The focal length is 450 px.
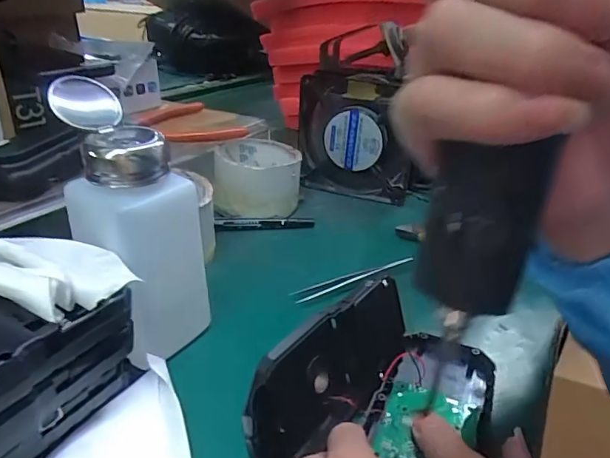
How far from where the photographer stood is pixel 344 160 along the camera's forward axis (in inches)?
18.18

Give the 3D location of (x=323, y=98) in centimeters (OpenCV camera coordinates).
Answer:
(1.9, -13.1, 45.4)

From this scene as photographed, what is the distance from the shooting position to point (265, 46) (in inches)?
27.46

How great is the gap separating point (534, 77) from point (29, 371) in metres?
0.193

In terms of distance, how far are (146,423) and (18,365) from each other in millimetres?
75

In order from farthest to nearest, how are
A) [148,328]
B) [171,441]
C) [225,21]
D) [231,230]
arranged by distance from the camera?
[225,21] > [231,230] > [148,328] > [171,441]

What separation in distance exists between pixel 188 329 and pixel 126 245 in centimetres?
7.4

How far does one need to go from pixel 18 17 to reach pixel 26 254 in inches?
15.06

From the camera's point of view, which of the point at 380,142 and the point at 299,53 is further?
the point at 299,53

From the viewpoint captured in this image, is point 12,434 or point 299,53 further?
point 299,53

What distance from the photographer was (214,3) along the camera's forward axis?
3.060 feet

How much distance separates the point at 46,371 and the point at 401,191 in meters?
0.355

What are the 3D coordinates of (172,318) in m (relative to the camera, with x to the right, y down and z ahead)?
(-0.074, 0.050, 0.256)

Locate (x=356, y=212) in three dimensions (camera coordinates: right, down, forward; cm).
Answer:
(5.1, -1.6, 44.8)

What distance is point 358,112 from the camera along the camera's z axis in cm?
43.4

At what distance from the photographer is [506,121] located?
12.4 centimetres

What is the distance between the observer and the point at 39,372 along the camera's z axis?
174mm

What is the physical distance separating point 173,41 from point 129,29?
0.532 ft

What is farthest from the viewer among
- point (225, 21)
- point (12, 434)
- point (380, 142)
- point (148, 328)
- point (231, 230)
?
point (225, 21)

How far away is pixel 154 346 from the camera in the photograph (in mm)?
253

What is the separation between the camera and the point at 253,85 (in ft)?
3.173

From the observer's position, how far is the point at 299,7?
24.93 inches

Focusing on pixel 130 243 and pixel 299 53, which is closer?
pixel 130 243
